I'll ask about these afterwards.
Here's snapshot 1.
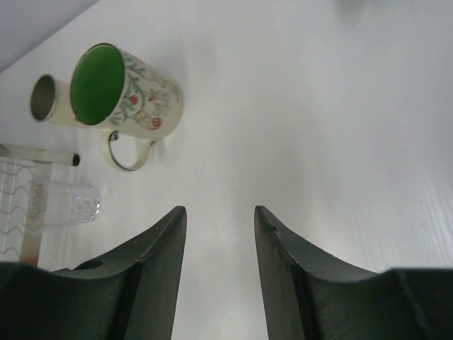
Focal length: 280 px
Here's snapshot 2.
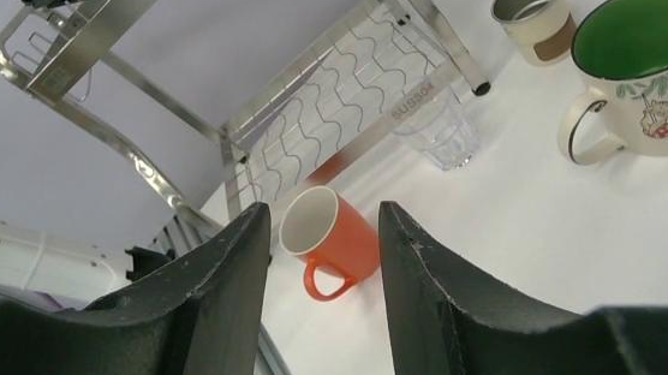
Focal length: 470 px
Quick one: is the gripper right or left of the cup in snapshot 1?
right
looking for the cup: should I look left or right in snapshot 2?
right
